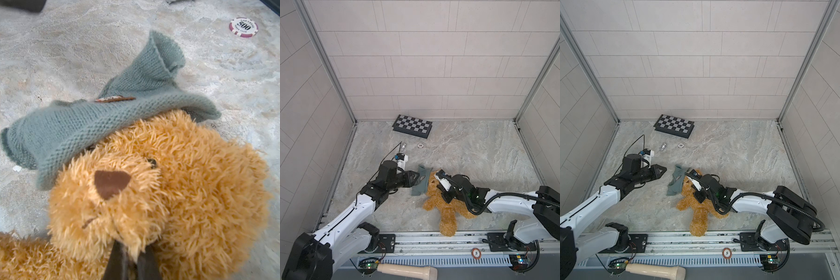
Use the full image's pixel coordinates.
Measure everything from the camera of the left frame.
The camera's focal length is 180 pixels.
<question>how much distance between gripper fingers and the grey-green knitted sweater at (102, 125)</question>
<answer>Approximately 56 millimetres.</answer>
